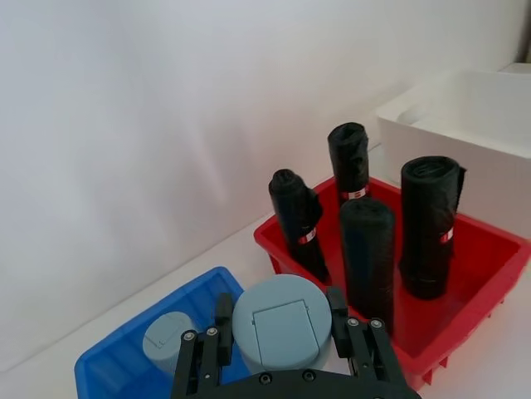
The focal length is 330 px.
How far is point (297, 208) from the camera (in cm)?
32.8
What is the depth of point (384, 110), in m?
0.516
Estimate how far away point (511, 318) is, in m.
0.324
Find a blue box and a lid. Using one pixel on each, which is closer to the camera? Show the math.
Blue box: pixel (104, 370), depth ≈ 33.6 cm
Lid: pixel (282, 322), depth ≈ 16.1 cm
Depths: 16.1 < 33.6
Answer: lid
